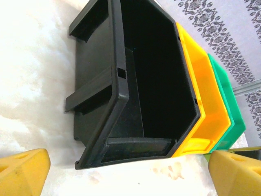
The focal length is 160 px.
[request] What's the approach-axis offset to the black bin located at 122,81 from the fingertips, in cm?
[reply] ~2.4 cm.
